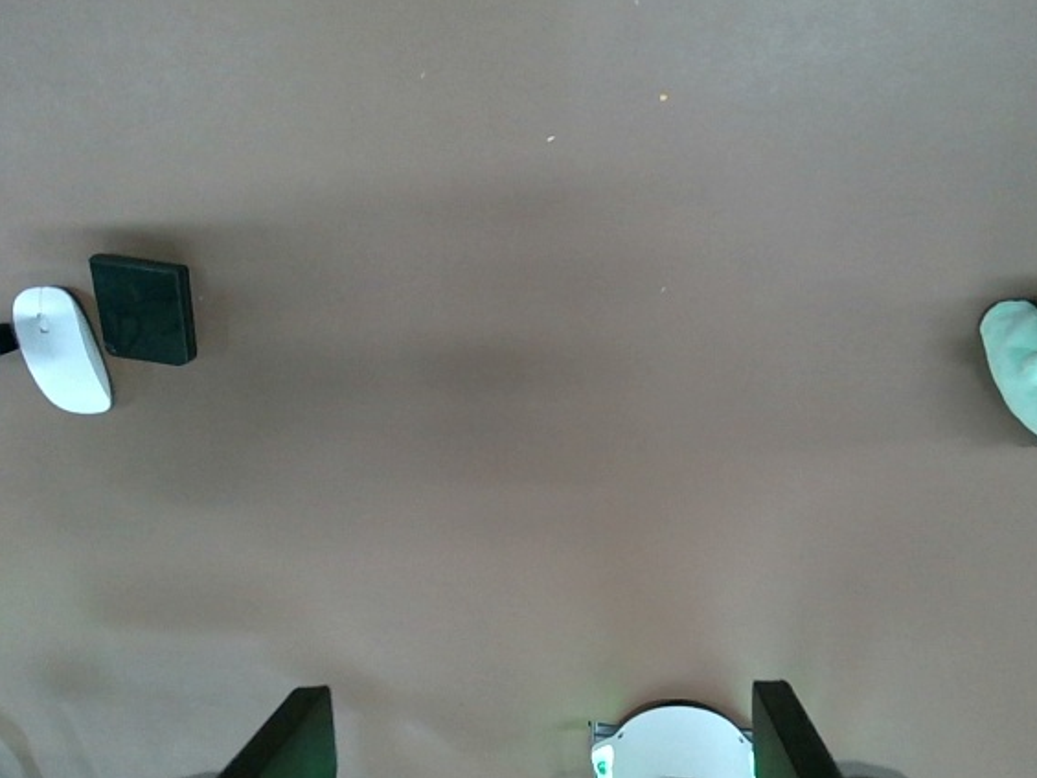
### Need the small white oval mouse's length. Measure in m.
0.112

